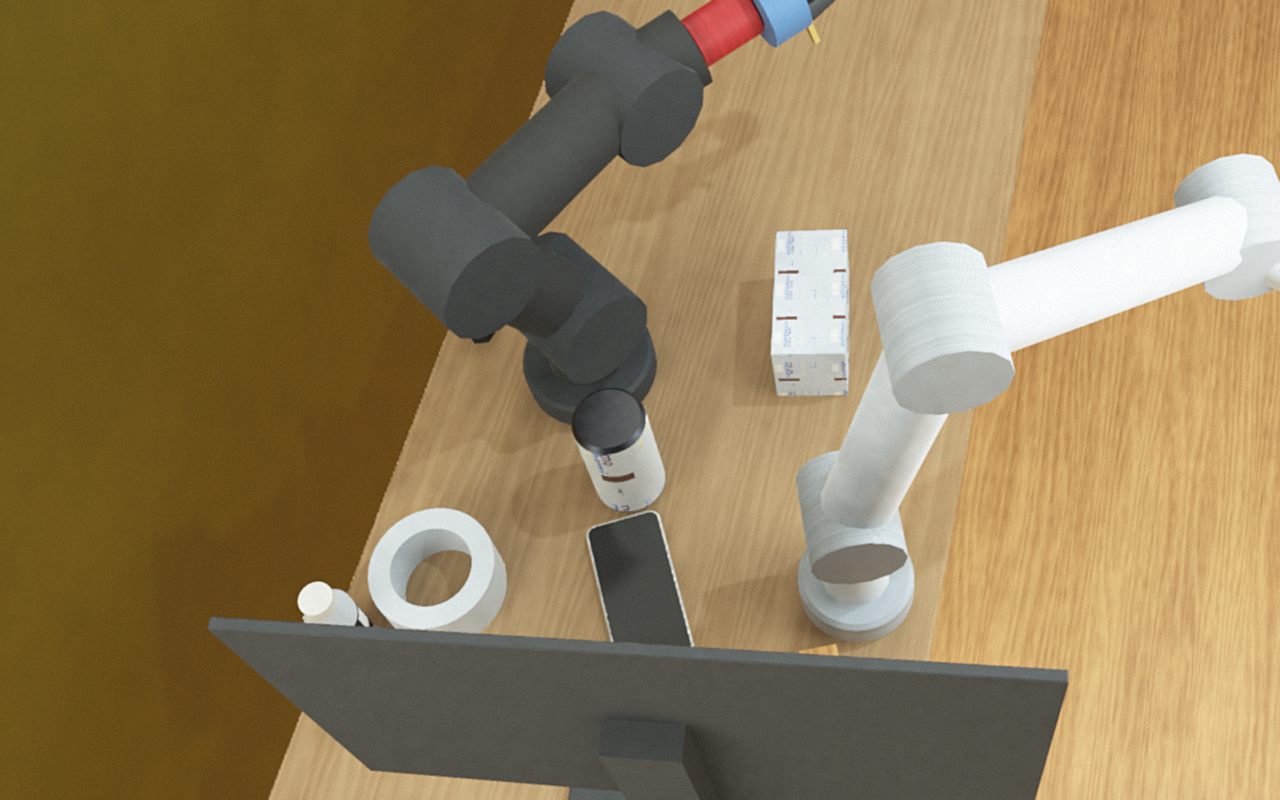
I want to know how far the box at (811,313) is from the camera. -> About 1.32 metres
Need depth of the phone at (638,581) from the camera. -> About 1.29 metres
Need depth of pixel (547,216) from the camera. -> About 1.18 metres
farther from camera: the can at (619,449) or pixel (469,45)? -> Pixel (469,45)
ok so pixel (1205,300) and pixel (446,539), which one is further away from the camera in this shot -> Pixel (1205,300)
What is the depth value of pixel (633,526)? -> About 1.31 metres
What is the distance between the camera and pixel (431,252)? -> About 1.11 metres
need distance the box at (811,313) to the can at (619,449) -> About 0.23 metres
